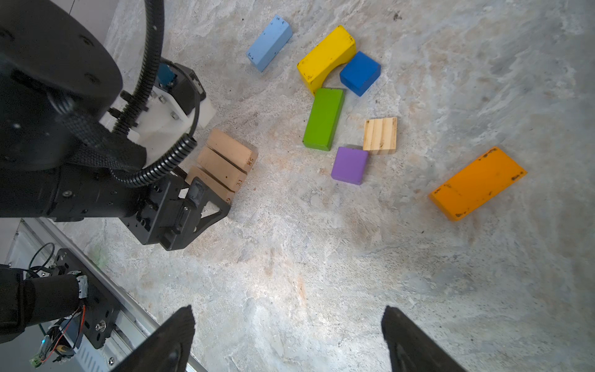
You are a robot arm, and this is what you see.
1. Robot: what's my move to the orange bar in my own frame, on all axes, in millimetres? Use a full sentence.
The hand-frame displacement from the fingertips to the orange bar is 157 mm to the right, 24 mm up and 93 mm forward.
